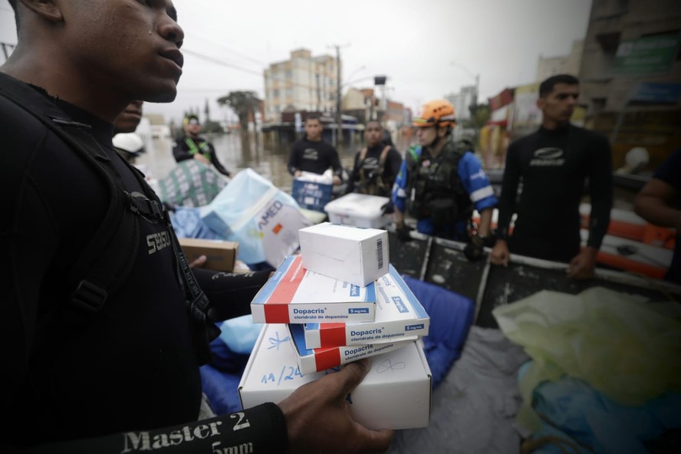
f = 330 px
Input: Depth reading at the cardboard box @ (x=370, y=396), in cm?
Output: 39.1 cm
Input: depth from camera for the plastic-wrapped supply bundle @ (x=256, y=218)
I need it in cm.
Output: 86.7 cm
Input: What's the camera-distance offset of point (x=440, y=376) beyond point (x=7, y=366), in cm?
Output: 45.2 cm
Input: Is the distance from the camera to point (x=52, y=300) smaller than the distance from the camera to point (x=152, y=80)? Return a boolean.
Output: True
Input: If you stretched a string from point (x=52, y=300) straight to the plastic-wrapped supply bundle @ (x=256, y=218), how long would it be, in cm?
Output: 56.8 cm
